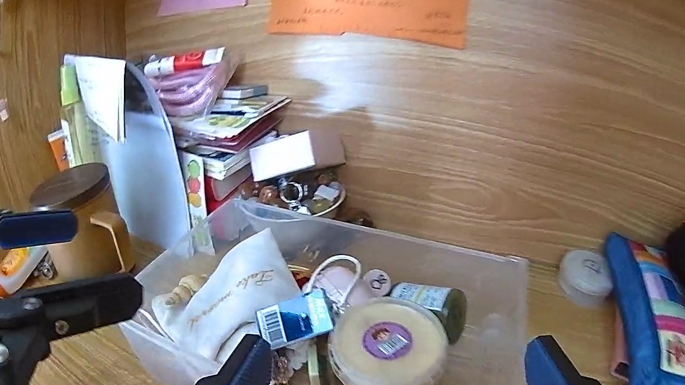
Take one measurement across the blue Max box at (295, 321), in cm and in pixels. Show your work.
Actual span ≈ 2.7 cm
Edges: (288, 300), (302, 341)
Apparent span = √((302 - 288)² + (341 - 300)²) = 43 px
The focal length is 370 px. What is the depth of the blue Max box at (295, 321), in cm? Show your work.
Depth = focal length × actual span / apparent span = 370 × 2.7 / 43 = 23.2 cm
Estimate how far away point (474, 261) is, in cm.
27.8
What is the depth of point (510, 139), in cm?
34.7
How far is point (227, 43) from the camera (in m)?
0.356
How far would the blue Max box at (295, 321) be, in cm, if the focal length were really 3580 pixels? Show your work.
Depth = focal length × actual span / apparent span = 3580 × 2.7 / 43 = 224.8 cm
